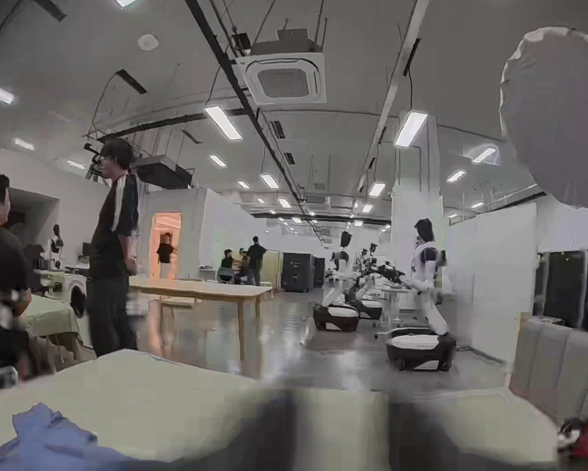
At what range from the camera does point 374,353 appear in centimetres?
263.5

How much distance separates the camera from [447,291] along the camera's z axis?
3.12 m

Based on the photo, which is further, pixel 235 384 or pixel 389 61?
pixel 389 61

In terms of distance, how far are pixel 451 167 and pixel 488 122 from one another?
2516 mm

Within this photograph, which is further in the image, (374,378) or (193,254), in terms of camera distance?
(193,254)

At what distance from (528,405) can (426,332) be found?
181.1cm

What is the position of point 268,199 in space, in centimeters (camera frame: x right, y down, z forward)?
(-96.0, -131.1, 935.6)

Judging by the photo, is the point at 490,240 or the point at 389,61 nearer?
the point at 490,240

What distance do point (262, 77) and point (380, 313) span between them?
4372 millimetres

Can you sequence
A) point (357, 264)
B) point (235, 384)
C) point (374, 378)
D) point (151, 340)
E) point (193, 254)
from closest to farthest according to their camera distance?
point (235, 384)
point (374, 378)
point (151, 340)
point (357, 264)
point (193, 254)

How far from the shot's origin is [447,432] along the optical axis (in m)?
0.53

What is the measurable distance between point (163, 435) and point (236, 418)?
0.836ft

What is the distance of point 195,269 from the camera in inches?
274.47

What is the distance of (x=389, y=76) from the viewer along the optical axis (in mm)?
4589

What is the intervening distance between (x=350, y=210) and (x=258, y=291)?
749.2 cm

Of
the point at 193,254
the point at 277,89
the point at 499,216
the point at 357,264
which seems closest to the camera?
the point at 499,216

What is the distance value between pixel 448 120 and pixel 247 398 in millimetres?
7210

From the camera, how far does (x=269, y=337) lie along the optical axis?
3262mm

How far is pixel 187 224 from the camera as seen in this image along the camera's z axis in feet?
23.71

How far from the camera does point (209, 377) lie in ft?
3.24

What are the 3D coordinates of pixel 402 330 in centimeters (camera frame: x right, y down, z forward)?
(114.7, 100.3, 240.0)

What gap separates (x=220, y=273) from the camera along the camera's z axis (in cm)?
658.1

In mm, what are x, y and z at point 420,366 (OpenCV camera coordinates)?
(1177, 1234, 1972)
